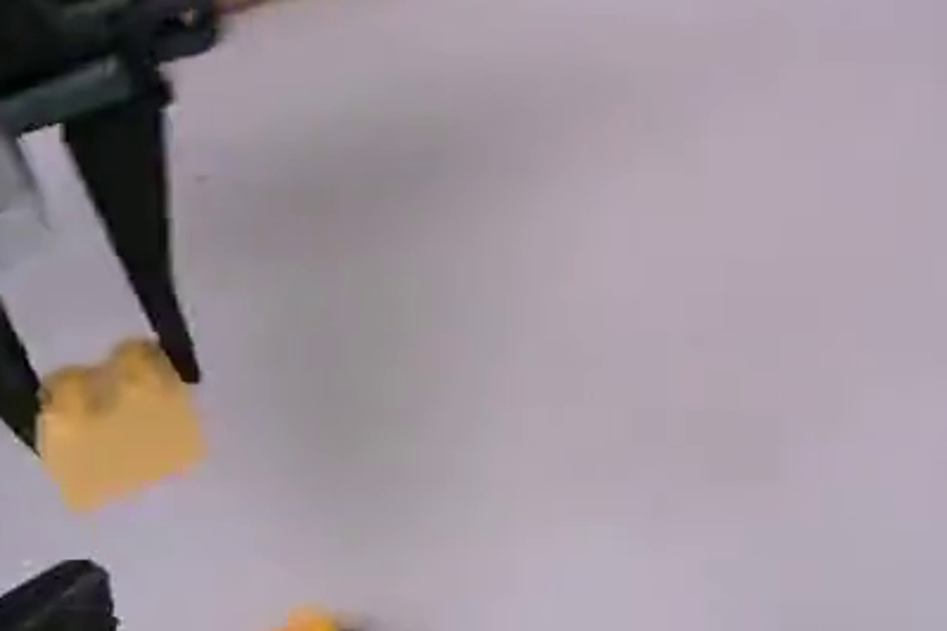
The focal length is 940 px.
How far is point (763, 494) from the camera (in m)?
0.319
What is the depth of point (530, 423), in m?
0.345
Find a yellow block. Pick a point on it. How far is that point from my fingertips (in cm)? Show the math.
Where the fingertips would meet: pixel (562, 608), depth ≈ 9.5 cm
Yellow block: pixel (122, 425), depth ≈ 20.9 cm
Ahead = object depth - fingertip depth = 20.9 - 9.5 = 11.4 cm
Right of the fingertips ≈ -9.9 cm
Down from the fingertips ≈ 0.1 cm
Total distance = √(ahead² + right² + down²) = √(11.4² + (-9.9)² + 0.1²) = 15.1 cm
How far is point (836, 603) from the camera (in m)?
0.299
